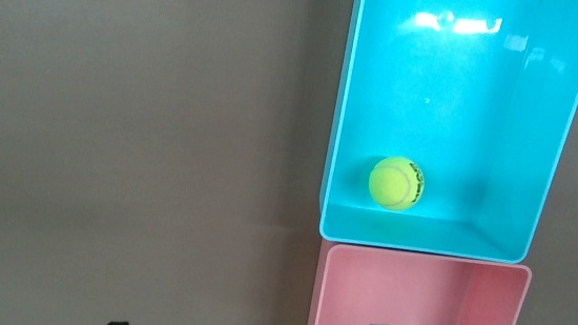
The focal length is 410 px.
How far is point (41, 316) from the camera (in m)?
0.588
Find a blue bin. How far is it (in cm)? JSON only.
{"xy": [548, 133], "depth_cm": 44.6}
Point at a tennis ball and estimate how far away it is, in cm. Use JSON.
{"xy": [396, 183], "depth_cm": 47.9}
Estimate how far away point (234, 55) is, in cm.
49.0
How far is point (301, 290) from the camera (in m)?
0.581
